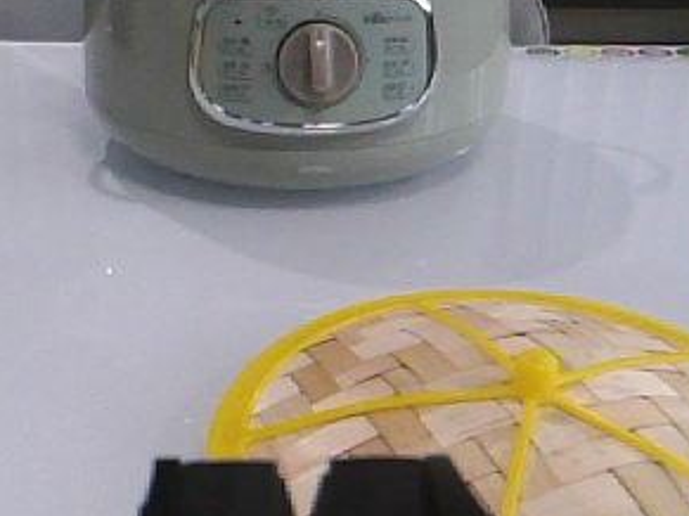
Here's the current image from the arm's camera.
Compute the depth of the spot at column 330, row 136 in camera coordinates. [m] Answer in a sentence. The depth of the spot at column 330, row 136 is 0.578 metres.
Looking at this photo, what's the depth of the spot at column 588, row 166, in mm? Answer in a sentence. The spot at column 588, row 166 has a depth from the camera of 680 millimetres.
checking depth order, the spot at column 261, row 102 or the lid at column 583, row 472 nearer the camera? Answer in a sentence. Weighing the spot at column 261, row 102 against the lid at column 583, row 472 for camera distance, the nearer is the lid at column 583, row 472.
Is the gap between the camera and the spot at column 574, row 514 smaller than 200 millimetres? nope
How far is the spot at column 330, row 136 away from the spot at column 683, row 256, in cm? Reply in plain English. Straight-line distance, the spot at column 330, row 136 to the spot at column 683, row 256: 18.3 centimetres.
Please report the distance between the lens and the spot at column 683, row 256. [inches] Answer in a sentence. From the viewpoint of this photo, the spot at column 683, row 256 is 22.9 inches away.
